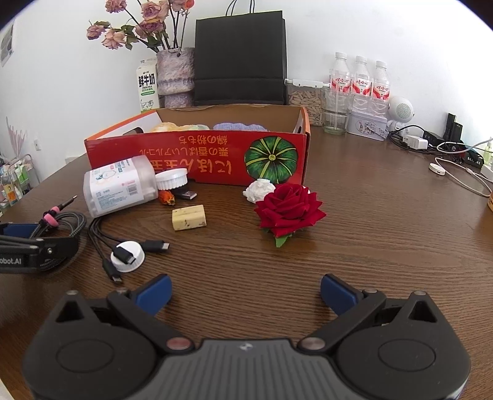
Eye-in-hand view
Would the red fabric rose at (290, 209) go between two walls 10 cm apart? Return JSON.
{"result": true}
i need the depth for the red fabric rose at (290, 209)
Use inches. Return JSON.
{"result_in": 7.4}
